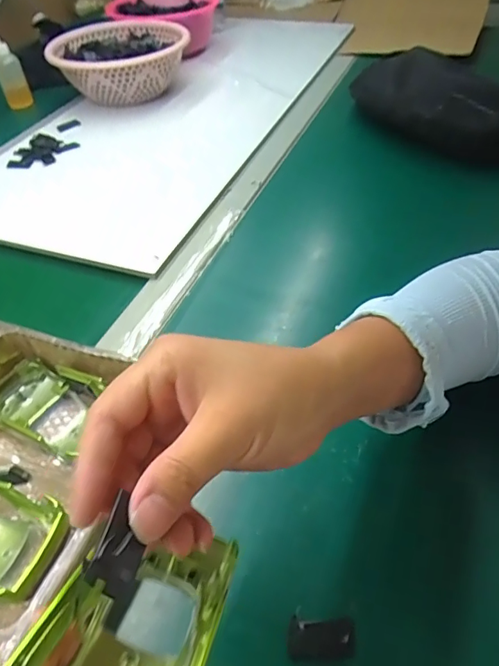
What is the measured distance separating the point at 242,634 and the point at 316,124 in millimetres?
578

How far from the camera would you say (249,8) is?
1.033 meters

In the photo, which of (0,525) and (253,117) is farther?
(253,117)

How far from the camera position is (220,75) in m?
0.809

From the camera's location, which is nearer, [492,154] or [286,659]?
[286,659]

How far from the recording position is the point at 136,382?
0.186m

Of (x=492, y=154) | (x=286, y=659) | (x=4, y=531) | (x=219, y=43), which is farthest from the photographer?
(x=219, y=43)

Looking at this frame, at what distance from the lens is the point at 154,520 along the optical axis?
0.170m

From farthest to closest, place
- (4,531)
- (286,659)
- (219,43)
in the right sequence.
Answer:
(219,43)
(4,531)
(286,659)

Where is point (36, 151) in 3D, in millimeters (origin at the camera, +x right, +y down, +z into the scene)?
(-269, -229, 622)

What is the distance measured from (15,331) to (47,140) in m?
0.380

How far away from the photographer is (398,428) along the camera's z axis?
279mm

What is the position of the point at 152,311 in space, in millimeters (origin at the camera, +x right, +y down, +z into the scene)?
(-84, -19, 429)

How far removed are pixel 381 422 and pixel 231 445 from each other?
0.136 meters

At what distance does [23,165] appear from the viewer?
2.006ft

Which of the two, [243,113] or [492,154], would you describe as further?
[243,113]

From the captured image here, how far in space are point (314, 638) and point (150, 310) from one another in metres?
0.276

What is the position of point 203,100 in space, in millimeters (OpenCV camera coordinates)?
(-75, -378, 798)

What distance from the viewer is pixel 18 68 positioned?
0.722 meters

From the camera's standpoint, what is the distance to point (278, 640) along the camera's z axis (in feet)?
0.837

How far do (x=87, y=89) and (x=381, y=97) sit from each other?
39.8cm

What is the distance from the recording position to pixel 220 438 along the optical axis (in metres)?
0.178

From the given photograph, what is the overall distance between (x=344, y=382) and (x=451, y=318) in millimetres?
105
